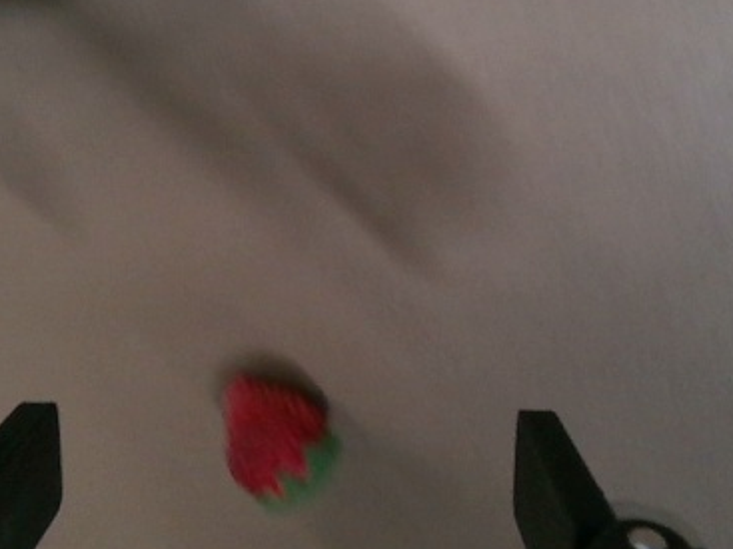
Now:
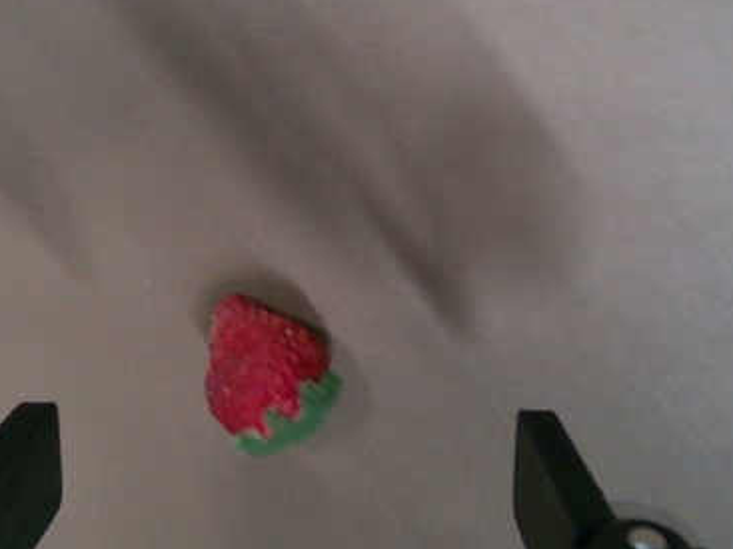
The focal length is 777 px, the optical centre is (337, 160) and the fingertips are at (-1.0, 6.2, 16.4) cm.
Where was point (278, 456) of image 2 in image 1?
[295, 501]
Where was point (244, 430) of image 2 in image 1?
[261, 490]
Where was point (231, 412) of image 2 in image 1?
[248, 476]
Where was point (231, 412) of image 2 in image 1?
[248, 476]
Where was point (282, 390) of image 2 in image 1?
[291, 457]
